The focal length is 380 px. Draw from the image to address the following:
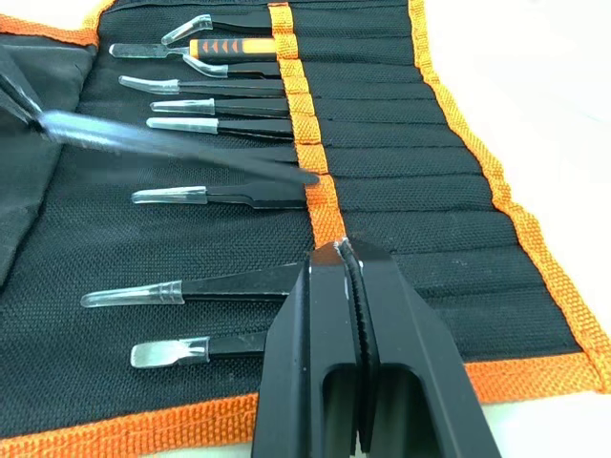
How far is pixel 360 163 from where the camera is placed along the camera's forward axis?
136 mm

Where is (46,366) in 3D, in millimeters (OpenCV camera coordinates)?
(-64, 35, 91)

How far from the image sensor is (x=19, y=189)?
11.6 centimetres

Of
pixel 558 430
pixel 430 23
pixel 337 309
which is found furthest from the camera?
pixel 430 23

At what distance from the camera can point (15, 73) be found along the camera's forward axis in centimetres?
10.0

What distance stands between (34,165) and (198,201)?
56 mm

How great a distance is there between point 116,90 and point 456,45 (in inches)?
6.56

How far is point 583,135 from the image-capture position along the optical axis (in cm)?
15.0

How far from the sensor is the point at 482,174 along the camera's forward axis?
13.8cm

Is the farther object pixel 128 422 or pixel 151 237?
pixel 151 237

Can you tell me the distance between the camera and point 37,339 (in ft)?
0.309

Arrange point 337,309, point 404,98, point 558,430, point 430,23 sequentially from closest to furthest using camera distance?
point 337,309 < point 558,430 < point 404,98 < point 430,23

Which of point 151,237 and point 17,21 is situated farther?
point 17,21

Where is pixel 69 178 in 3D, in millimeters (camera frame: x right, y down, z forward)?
(-80, -16, 124)

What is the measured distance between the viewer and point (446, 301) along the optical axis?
0.109 m

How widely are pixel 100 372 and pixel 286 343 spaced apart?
5.8 cm

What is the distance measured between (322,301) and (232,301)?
1.74 inches

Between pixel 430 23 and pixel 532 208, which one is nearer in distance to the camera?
pixel 532 208

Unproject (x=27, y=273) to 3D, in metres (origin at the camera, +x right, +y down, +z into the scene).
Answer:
(-0.078, 0.013, 0.103)

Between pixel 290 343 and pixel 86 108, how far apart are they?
13.5 cm

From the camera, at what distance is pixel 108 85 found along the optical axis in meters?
0.155

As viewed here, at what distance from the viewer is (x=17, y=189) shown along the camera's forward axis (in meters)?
0.116

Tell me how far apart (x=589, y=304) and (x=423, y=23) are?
156mm
